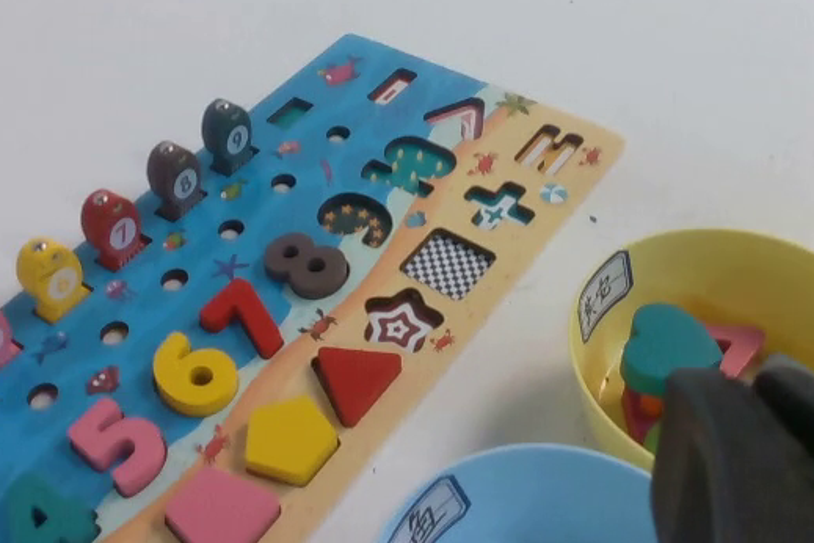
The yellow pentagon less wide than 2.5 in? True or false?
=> True.
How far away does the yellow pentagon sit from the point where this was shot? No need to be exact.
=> 14 in.
